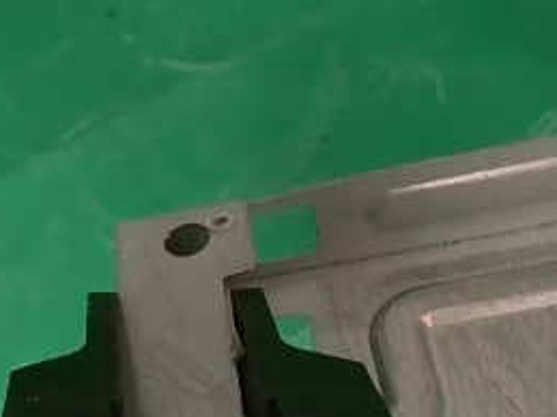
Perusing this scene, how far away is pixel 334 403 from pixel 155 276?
4.8 cm

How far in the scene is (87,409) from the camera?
125 millimetres

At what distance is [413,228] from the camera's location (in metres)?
0.191

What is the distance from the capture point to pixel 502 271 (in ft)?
0.622

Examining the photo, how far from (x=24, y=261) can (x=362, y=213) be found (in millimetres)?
114

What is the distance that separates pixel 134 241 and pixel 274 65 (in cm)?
9.6

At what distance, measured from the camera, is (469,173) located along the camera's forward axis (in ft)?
0.603

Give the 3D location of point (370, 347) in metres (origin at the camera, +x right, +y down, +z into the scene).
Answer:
(0.017, 0.027, 0.184)

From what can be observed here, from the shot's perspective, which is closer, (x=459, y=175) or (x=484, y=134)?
(x=459, y=175)

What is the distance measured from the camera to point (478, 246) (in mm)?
193

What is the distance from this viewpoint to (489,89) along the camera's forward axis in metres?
0.229

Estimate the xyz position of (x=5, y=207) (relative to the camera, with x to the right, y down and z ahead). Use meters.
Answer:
(-0.080, -0.001, 0.268)

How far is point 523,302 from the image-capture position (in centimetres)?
18.6

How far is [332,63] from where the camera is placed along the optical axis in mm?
246

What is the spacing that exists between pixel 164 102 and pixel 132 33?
2.7 centimetres

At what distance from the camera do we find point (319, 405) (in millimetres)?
128

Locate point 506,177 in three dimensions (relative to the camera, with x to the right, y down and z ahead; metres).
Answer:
(0.041, -0.005, 0.185)

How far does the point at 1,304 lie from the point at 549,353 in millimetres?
148

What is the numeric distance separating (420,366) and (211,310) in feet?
0.153
